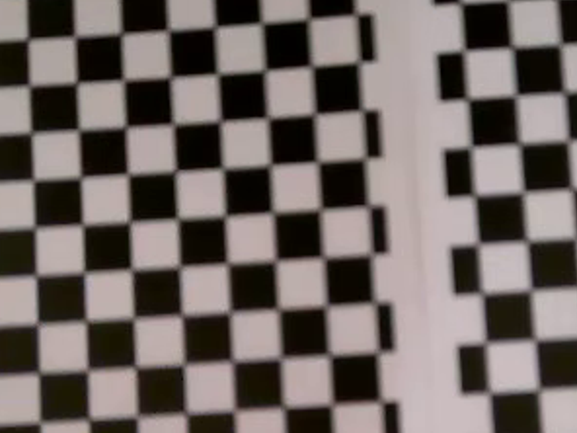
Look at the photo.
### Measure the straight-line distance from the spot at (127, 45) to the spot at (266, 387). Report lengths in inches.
1.9in

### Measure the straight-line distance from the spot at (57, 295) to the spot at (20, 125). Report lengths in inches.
0.9in

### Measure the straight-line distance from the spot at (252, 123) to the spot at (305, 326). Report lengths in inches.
1.1in

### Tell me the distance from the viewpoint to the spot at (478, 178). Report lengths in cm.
8.8cm

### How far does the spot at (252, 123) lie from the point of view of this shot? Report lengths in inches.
3.6in

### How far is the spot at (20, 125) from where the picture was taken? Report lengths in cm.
9.5cm

